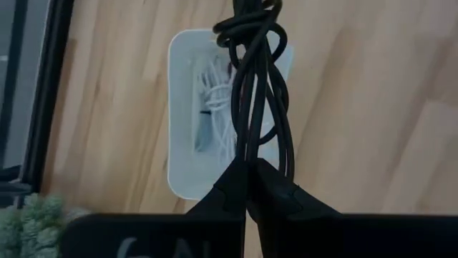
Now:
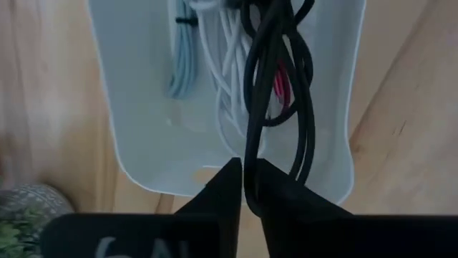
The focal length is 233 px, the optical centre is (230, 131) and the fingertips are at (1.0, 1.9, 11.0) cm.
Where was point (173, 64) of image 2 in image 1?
[198, 134]
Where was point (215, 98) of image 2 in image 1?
[218, 150]
